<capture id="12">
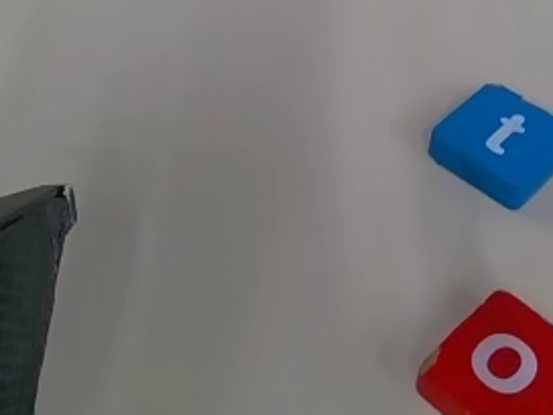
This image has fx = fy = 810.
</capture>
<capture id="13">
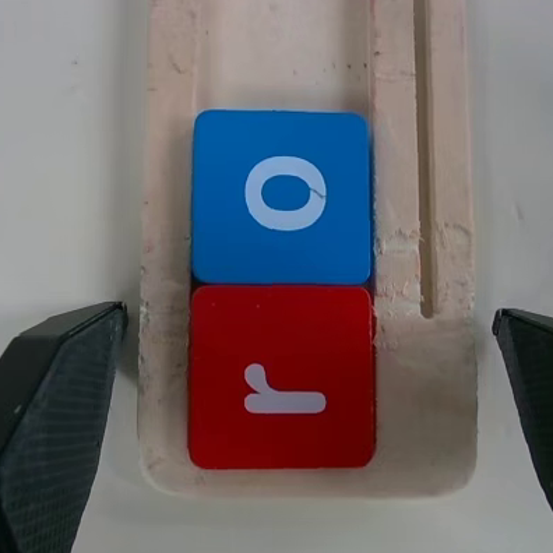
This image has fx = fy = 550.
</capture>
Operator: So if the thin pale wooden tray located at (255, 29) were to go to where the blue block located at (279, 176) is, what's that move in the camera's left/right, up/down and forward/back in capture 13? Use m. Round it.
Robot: 0.00 m right, 0.03 m down and 0.01 m back.
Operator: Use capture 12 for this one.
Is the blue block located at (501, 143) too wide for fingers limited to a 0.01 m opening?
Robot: Yes.
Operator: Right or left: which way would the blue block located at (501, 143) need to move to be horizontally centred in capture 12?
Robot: Left.
